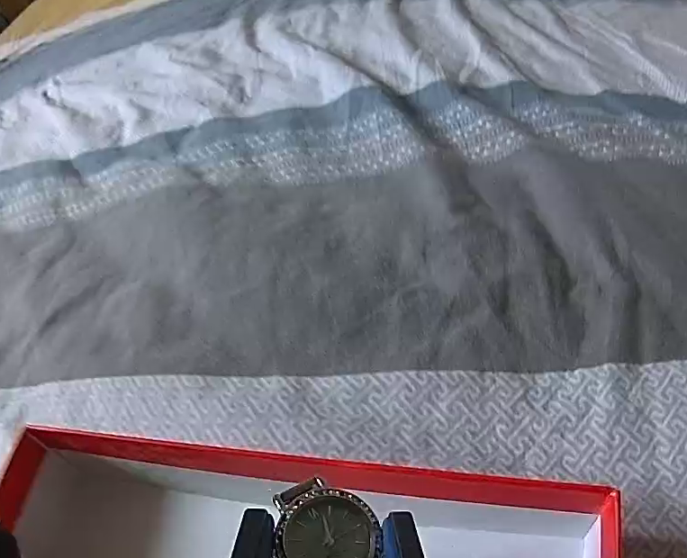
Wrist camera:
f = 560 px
Estimate the distance between the camera and point (514,153). I need it in cm.
Answer: Its depth is about 30.5 cm.
Camera-wise, point (397,258) or point (121,461), which is closer?
Answer: Closer: point (121,461)
Point (317,425) and point (131,241): which one is nearer to the camera?
Answer: Point (317,425) is closest.
Would you say point (46,514) lies more than 25 cm from where the camera is? Yes or no?
Answer: no
camera to point (246,251) distance pls
I need it in cm.
Answer: Somewhere near 28.4 cm.
